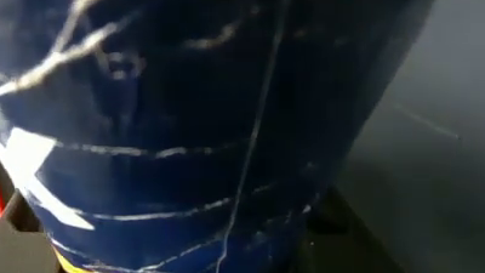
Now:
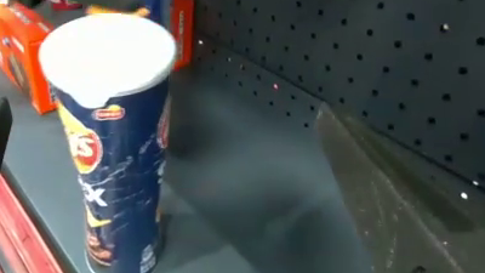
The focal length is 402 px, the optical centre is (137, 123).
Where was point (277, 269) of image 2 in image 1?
out of view
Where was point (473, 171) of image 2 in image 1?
out of view
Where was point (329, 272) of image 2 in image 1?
out of view
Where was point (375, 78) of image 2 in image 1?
out of view
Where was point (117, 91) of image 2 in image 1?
out of view
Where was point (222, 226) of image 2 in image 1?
[391, 237]
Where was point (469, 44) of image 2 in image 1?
out of view
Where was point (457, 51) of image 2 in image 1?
out of view
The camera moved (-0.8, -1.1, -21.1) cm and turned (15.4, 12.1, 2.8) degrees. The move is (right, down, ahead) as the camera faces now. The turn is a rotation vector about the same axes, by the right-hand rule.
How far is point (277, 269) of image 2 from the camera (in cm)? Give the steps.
In image 1: out of view, so can't triangulate
Depth ≈ 33.8 cm
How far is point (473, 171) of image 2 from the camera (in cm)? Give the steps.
In image 1: out of view, so can't triangulate
Depth ≈ 33.5 cm
